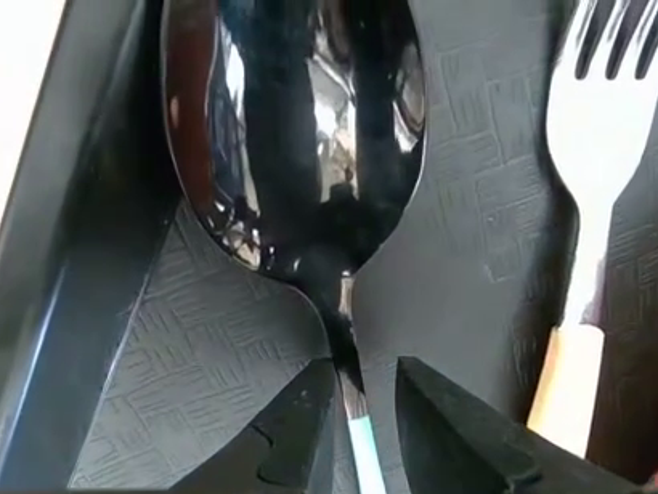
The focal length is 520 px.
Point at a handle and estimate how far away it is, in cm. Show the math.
Location: (567, 390)
Edge pixels: (539, 379), (596, 393)
Apparent span = sqrt((596 - 539)**2 + (393 - 379)**2) = 59 px
Physical span ~ 1.3 cm
Depth = focal length * physical span / apparent span = 520 * 1.3 / 59 = 11.5 cm
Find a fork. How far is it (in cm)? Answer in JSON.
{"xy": [602, 105], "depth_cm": 10.5}
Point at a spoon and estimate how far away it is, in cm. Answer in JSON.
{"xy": [296, 80], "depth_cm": 8.5}
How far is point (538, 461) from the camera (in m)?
0.062
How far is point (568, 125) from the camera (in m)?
0.105
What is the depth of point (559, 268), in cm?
12.0
